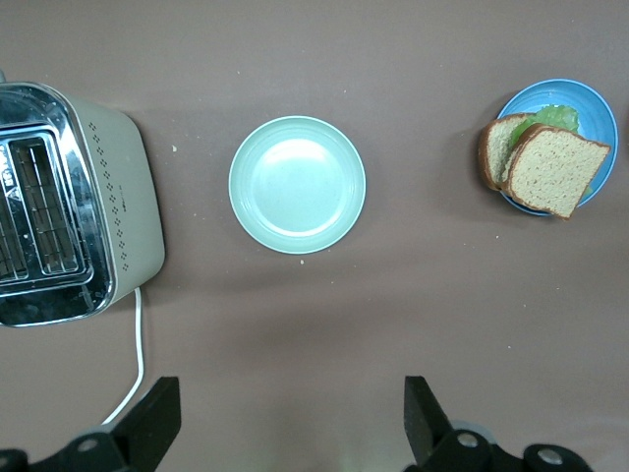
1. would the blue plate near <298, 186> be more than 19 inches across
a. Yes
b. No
b.
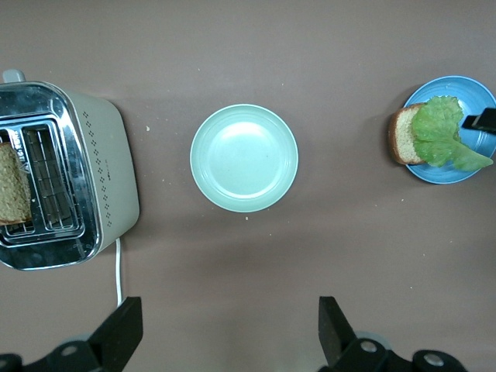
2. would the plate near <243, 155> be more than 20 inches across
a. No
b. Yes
a.
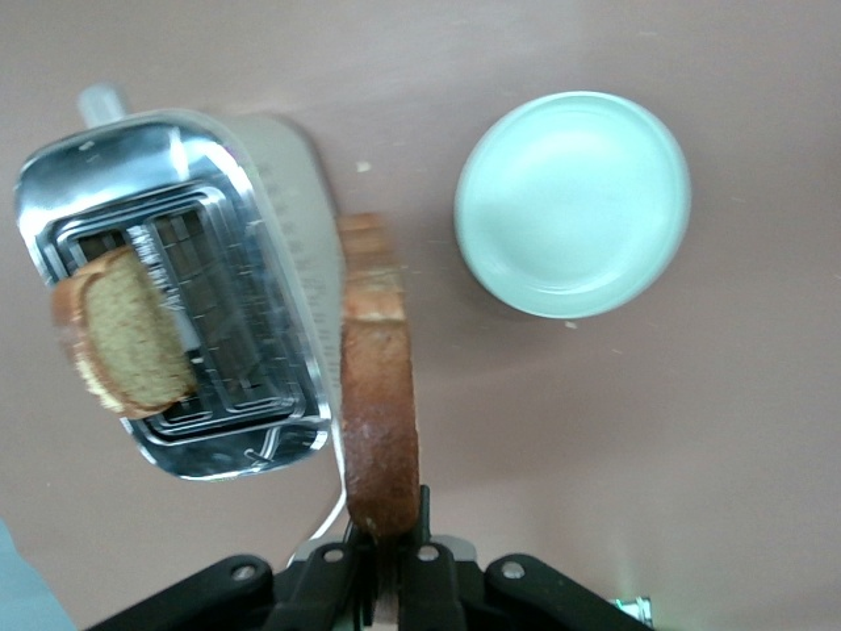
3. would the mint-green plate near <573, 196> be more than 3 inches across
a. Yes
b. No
a.
